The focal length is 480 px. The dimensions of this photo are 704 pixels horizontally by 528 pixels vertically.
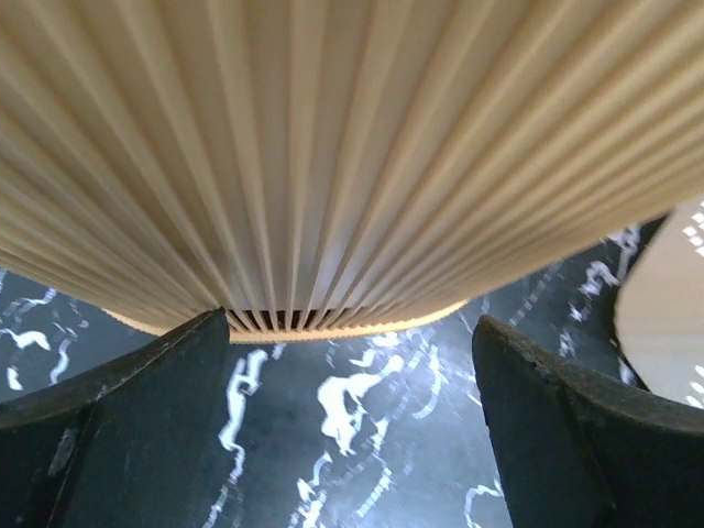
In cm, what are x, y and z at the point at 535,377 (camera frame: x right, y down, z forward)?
(3.8, 2.4, 9.8)

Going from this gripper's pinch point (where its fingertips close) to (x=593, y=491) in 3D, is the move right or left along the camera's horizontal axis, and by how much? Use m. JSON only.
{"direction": "right", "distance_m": 0.040}

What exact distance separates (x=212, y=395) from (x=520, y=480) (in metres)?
0.086

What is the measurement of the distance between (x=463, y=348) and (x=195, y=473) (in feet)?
0.577

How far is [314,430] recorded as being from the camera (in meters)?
0.249

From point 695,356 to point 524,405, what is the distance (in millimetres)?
169

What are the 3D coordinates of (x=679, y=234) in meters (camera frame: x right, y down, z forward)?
(0.169, -0.015, 0.242)

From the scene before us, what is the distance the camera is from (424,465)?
0.253m

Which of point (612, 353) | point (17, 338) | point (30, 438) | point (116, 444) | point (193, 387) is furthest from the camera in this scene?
point (612, 353)

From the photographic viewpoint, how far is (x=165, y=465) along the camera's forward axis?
104mm

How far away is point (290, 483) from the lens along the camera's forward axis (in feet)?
0.796

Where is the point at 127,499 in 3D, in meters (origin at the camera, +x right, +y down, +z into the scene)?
(-0.042, 0.044, 0.087)

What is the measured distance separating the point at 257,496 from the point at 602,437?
21.0 centimetres

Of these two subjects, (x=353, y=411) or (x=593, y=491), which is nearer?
(x=593, y=491)

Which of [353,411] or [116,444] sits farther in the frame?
[353,411]

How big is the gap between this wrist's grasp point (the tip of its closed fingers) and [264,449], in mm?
129

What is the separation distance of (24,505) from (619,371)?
29.7 cm

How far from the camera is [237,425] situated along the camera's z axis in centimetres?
24.4

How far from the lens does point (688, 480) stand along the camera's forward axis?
0.054 meters

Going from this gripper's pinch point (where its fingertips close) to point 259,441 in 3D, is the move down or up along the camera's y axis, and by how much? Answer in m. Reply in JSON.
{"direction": "down", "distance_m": 0.071}

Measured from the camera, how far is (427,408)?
0.848ft

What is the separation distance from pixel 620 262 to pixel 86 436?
300 mm

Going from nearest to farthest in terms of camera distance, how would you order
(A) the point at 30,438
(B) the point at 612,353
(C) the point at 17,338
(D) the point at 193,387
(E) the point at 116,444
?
(A) the point at 30,438
(E) the point at 116,444
(D) the point at 193,387
(C) the point at 17,338
(B) the point at 612,353

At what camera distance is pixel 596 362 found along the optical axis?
0.906ft

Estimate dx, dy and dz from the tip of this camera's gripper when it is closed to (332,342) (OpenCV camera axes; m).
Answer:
(-0.009, 0.022, 0.109)

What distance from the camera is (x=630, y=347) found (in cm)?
26.3

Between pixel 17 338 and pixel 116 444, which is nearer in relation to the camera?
pixel 116 444
